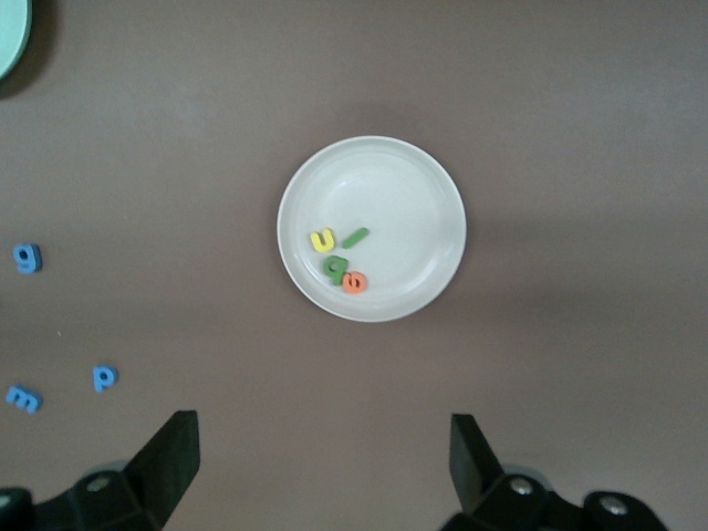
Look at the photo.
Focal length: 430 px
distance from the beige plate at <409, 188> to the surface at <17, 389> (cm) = 54.4
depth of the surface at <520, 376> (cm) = 51.6
